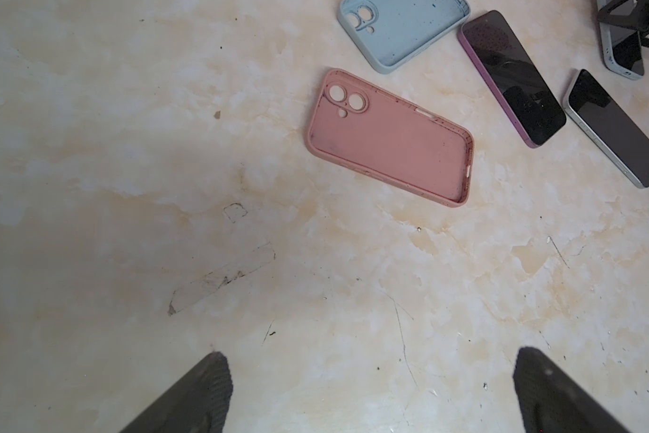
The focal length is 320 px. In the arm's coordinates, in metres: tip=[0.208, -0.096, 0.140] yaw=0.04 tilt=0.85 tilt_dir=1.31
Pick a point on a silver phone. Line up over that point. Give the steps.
Silver phone: at (611, 127)
Spot straight below the gripper: (305, 339)
Error right in the picture ≈ 0.354 m
Error up in the picture ≈ 0.209 m
Picture right, in the arm's axes = (cos(yaw), sin(yaw)) = (cos(0.04), sin(0.04)) = (0.999, 0.040)
Picture up, in the arm's axes = (-sin(yaw), cos(yaw)) = (-0.040, 0.999)
Move = error right × picture right + error up × picture up = 0.354 × (0.999, 0.040) + 0.209 × (-0.040, 0.999) = (0.345, 0.223) m
Goal = tip + move = (0.208, -0.096) + (0.345, 0.223) = (0.553, 0.127) m
Distance to move = √(0.345² + 0.223²) = 0.411 m
Lined up before the move (within 0.02 m)? 0.411 ≥ 0.02, so no
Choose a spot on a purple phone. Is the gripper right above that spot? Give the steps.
Purple phone: at (513, 78)
Spot straight below the gripper: (305, 339)
Error right in the picture ≈ 0.209 m
Error up in the picture ≈ 0.237 m
Picture right, in the arm's axes = (cos(yaw), sin(yaw)) = (cos(0.04), sin(0.04)) = (0.999, 0.040)
Picture up, in the arm's axes = (-sin(yaw), cos(yaw)) = (-0.040, 0.999)
Move = error right × picture right + error up × picture up = 0.209 × (0.999, 0.040) + 0.237 × (-0.040, 0.999) = (0.199, 0.245) m
Goal = tip + move = (0.208, -0.096) + (0.199, 0.245) = (0.407, 0.149) m
Distance to move = √(0.199² + 0.245²) = 0.316 m
Lined up (within 0.02 m)? 0.316 ≥ 0.02, so no
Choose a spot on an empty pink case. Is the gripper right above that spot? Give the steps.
Empty pink case: at (390, 137)
Spot straight below the gripper: (305, 339)
Error right in the picture ≈ 0.065 m
Error up in the picture ≈ 0.151 m
Picture right, in the arm's axes = (cos(yaw), sin(yaw)) = (cos(0.04), sin(0.04)) = (0.999, 0.040)
Picture up, in the arm's axes = (-sin(yaw), cos(yaw)) = (-0.040, 0.999)
Move = error right × picture right + error up × picture up = 0.065 × (0.999, 0.040) + 0.151 × (-0.040, 0.999) = (0.059, 0.153) m
Goal = tip + move = (0.208, -0.096) + (0.059, 0.153) = (0.267, 0.057) m
Distance to move = √(0.059² + 0.153²) = 0.164 m
Lined up (within 0.02 m)? 0.164 ≥ 0.02, so no
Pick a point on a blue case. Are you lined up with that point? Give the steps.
Blue case: at (405, 14)
Spot straight below the gripper: (305, 339)
Error right in the picture ≈ 0.082 m
Error up in the picture ≈ 0.280 m
Picture right, in the arm's axes = (cos(yaw), sin(yaw)) = (cos(0.04), sin(0.04)) = (0.999, 0.040)
Picture up, in the arm's axes = (-sin(yaw), cos(yaw)) = (-0.040, 0.999)
Move = error right × picture right + error up × picture up = 0.082 × (0.999, 0.040) + 0.280 × (-0.040, 0.999) = (0.071, 0.283) m
Goal = tip + move = (0.208, -0.096) + (0.071, 0.283) = (0.279, 0.187) m
Distance to move = √(0.071² + 0.283²) = 0.292 m
Lined up (within 0.02 m)? 0.292 ≥ 0.02, so no
